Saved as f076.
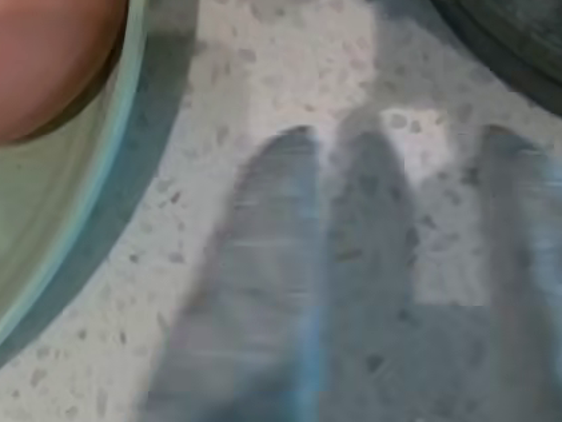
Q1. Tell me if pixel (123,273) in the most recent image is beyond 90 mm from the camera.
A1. Yep

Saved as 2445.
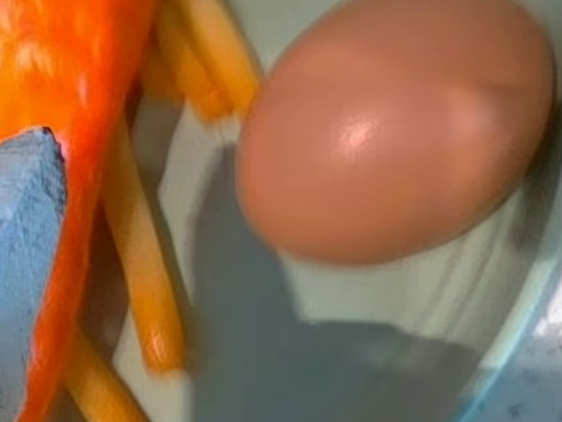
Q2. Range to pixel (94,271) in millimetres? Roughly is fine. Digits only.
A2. 189

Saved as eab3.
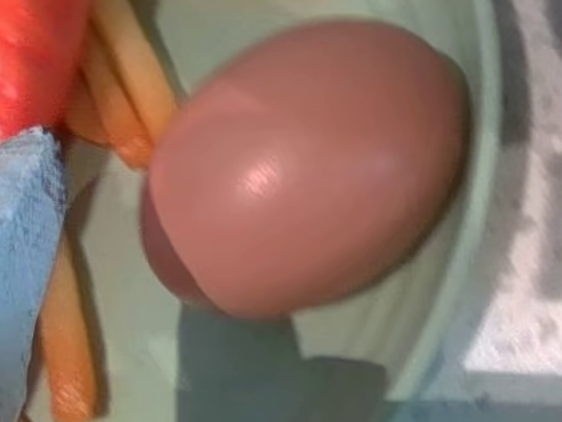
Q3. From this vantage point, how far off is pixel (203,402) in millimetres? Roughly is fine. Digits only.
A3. 167

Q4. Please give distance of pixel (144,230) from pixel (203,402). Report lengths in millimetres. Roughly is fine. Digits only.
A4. 38

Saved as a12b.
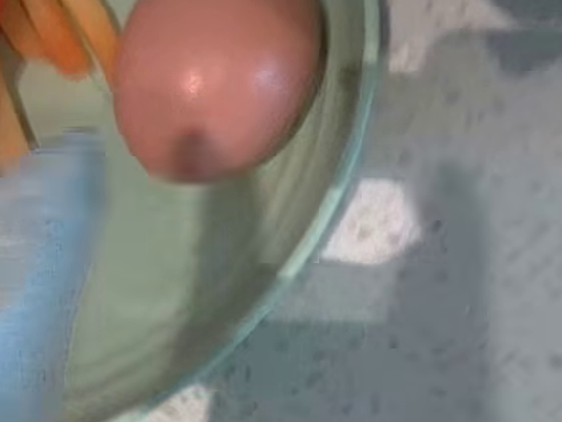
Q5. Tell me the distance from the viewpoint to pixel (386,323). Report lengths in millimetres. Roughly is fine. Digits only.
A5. 200

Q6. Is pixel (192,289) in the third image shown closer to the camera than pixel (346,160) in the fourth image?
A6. Yep

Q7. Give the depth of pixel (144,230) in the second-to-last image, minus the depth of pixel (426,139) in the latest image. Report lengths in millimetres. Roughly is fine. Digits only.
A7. -56

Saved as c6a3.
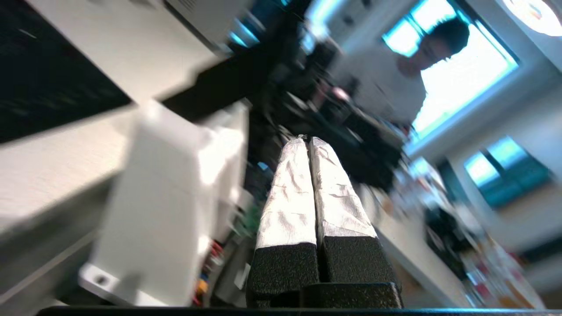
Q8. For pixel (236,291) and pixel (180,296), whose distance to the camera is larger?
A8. pixel (236,291)

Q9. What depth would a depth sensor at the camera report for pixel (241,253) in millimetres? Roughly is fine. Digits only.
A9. 555

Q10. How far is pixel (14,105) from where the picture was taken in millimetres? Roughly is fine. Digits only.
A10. 435

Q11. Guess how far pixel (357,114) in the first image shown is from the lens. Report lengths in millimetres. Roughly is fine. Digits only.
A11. 179

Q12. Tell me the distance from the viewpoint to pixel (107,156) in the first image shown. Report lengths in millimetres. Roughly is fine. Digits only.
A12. 161

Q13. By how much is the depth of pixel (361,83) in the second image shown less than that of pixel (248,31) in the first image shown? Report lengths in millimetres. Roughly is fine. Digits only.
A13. 45

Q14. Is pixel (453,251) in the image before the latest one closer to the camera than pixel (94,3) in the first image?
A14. Nope

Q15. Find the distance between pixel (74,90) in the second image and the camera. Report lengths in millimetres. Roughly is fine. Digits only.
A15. 166

